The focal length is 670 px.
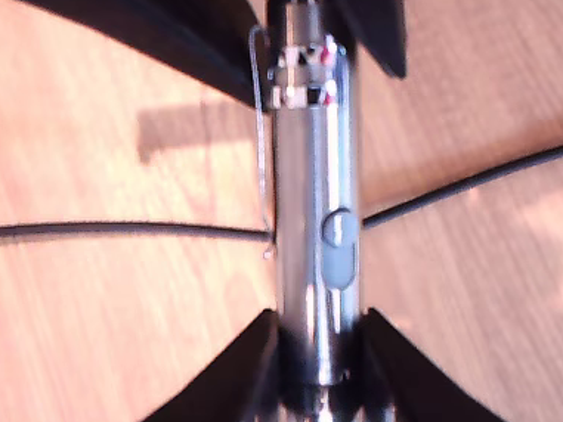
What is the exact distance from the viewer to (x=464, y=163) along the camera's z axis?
0.244 meters

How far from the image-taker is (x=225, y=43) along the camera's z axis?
11.5 cm

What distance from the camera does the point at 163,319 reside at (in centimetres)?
25.0

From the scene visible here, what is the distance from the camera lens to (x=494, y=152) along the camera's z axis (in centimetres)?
24.4

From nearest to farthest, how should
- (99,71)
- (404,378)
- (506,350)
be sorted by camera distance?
(404,378) < (506,350) < (99,71)

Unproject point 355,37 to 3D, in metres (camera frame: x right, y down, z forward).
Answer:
(0.013, -0.030, 0.113)

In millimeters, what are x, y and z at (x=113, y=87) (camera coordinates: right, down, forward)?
(-64, -47, 258)

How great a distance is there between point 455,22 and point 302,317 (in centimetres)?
17.1

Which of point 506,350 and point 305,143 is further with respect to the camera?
point 506,350

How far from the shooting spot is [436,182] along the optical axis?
0.245 metres

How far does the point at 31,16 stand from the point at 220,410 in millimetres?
217

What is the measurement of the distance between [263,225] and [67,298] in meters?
0.078

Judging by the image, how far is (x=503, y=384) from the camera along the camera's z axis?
23.7cm

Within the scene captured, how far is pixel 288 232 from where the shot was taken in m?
0.116

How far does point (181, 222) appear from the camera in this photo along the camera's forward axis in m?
0.252

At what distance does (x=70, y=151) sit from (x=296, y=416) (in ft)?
0.566

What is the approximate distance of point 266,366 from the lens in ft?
0.356

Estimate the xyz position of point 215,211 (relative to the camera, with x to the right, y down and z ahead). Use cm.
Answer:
(-2.5, 0.0, 25.1)

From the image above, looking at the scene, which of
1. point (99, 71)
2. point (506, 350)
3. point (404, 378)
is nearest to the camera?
point (404, 378)

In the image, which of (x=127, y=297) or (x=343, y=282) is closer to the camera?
(x=343, y=282)

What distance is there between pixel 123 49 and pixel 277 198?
164 mm

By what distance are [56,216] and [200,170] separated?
2.22 inches

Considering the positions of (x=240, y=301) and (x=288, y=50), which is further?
(x=240, y=301)
